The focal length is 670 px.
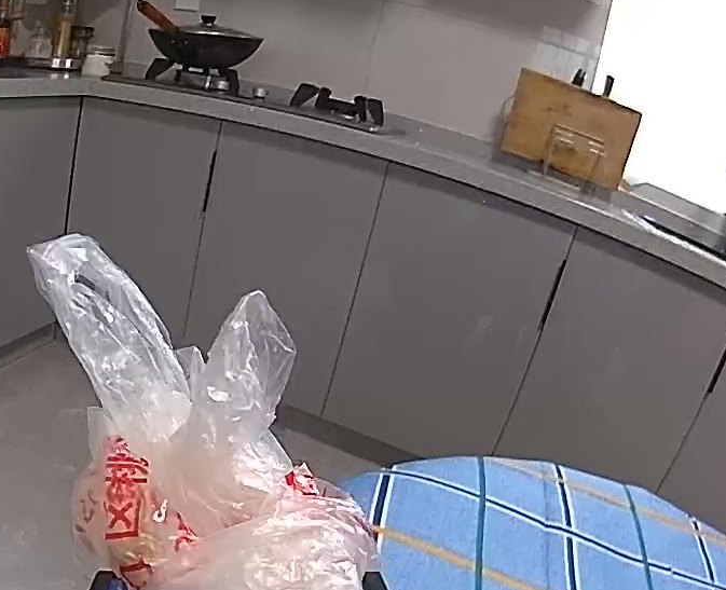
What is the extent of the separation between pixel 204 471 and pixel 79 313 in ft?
0.141

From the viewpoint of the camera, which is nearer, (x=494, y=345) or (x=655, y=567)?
(x=655, y=567)

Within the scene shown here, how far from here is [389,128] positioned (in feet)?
5.708

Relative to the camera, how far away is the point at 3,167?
1.382 meters

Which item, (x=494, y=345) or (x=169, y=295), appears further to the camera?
(x=169, y=295)

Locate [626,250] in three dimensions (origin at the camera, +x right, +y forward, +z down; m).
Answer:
(0.574, 1.376, -0.115)

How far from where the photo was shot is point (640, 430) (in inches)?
57.09

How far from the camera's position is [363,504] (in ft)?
1.466

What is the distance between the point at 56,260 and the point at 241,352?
4.3 cm

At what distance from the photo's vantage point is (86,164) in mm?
1638

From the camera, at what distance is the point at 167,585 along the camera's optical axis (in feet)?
0.318

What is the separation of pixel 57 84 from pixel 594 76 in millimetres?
1458

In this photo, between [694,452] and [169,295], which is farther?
[169,295]

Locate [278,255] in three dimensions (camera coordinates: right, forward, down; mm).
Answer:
(-196, 1574, -96)

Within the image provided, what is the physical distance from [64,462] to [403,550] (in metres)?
1.165

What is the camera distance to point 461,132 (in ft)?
6.394

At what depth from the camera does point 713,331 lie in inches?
53.55

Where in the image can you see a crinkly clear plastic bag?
(222, 517)
